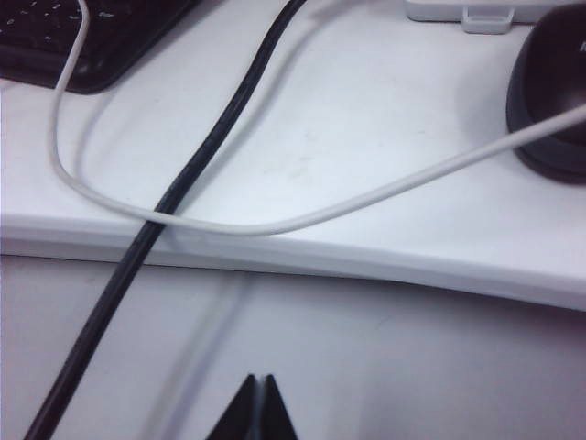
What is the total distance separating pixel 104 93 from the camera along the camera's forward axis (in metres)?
0.219

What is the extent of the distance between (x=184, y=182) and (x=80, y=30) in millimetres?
130

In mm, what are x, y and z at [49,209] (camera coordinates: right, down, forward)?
(-99, -4, 167)

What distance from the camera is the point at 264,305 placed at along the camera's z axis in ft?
0.548

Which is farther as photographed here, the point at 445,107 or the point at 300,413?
the point at 445,107

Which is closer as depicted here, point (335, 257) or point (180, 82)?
point (335, 257)

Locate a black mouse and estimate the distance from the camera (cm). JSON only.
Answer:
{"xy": [549, 102], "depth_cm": 13.6}

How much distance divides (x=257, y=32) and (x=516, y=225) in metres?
0.183

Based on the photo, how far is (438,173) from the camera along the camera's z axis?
154mm

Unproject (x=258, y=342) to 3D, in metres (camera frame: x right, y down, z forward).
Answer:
(-0.015, 0.047, 0.158)

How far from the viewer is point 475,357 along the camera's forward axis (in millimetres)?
145

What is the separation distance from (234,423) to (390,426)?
77 millimetres

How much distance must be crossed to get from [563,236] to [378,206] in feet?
0.189

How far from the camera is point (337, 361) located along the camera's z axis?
15.1 cm

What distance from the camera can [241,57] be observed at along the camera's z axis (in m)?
0.229

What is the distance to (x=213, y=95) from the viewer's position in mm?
207

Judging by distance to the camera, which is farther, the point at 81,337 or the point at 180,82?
the point at 180,82

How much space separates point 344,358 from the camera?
152 millimetres
